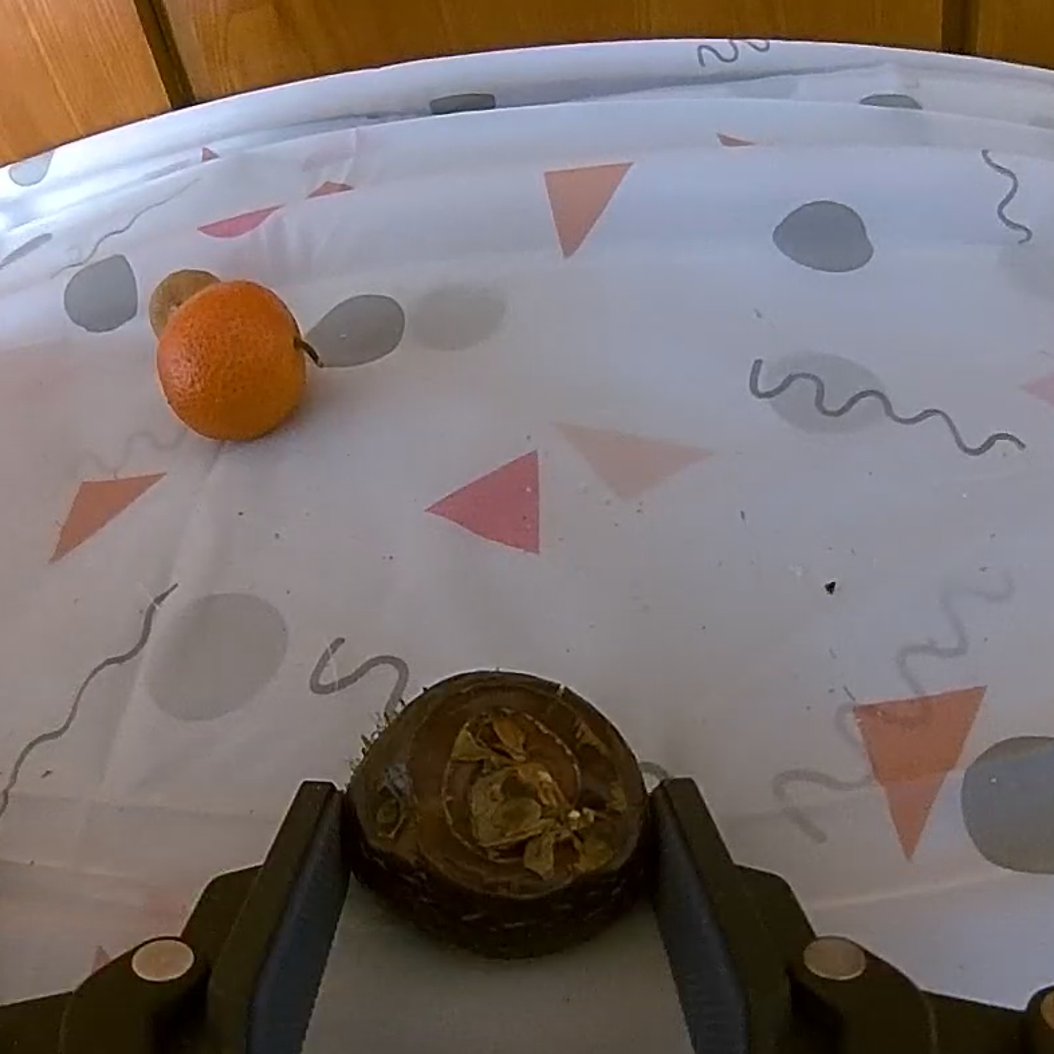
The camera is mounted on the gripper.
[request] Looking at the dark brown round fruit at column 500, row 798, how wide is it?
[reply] Looks like 0.042 m.
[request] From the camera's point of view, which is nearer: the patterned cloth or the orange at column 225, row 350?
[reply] The patterned cloth is in front.
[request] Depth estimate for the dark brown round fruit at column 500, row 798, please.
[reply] The dark brown round fruit at column 500, row 798 sits about 0.108 m away.
